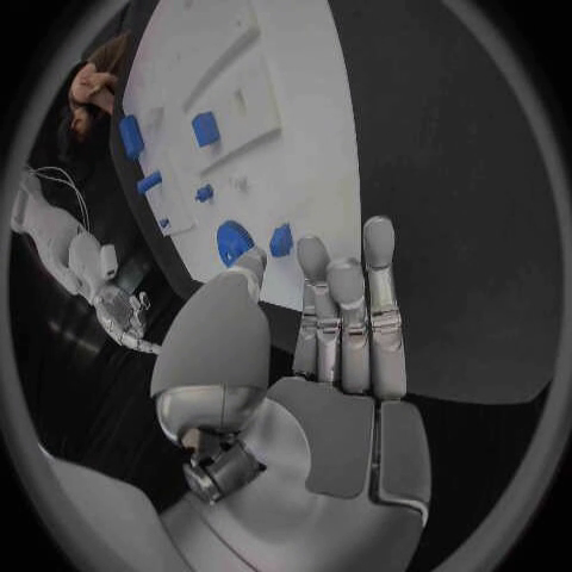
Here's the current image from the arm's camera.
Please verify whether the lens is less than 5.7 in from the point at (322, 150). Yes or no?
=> Yes
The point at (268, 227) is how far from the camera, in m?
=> Approx. 0.152 m
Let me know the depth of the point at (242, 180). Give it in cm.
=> Approx. 13.0 cm
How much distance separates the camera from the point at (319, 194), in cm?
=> Approx. 11.2 cm
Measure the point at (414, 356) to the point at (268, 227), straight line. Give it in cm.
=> Approx. 20.4 cm
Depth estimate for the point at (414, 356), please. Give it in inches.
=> Approx. 5.9 in
